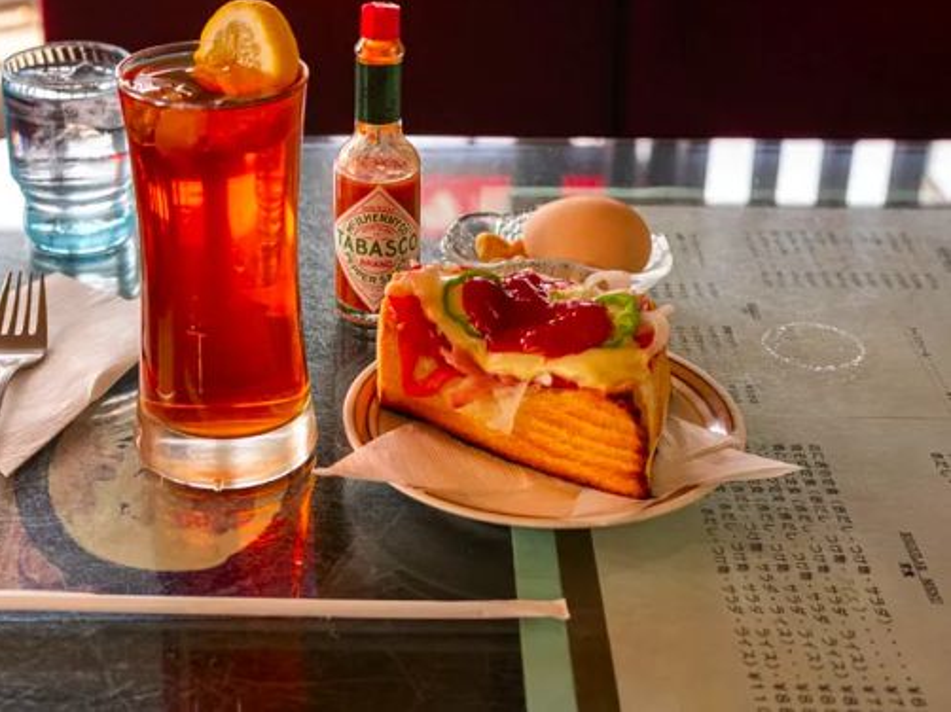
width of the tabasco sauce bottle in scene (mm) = 34
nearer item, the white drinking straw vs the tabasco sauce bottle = white drinking straw
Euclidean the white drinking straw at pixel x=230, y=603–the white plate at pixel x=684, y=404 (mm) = 198
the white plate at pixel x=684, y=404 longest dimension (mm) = 146
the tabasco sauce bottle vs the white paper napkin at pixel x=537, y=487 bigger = white paper napkin
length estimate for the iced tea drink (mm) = 158
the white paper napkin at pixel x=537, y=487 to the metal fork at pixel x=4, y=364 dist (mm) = 227
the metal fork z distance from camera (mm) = 921
